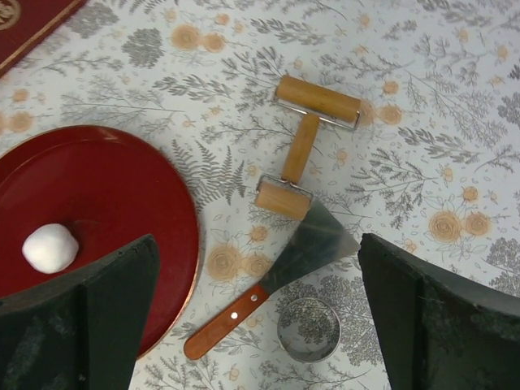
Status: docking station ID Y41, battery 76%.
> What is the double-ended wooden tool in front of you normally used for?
Rolling out dough
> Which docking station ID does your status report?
Y41
> Estimate the left/right move needed to align the gripper with the wood-handled scraper at 270,280. Measure in cm.
right 1.3
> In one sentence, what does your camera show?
A double-ended wooden roller, a wood-handled scraper, a clear round ring-like object and a red plate holding a small white lump sit on a floral-patterned surface.
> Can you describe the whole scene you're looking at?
I'm looking down at a pale surface printed with flowers and leafy sprigs. A red plate with a small white lump is on the left, while a wooden roller, a scraper and a clear round ring-like object lie nearer the middle. The dark fingers of my gripper show at the lower left and lower right.
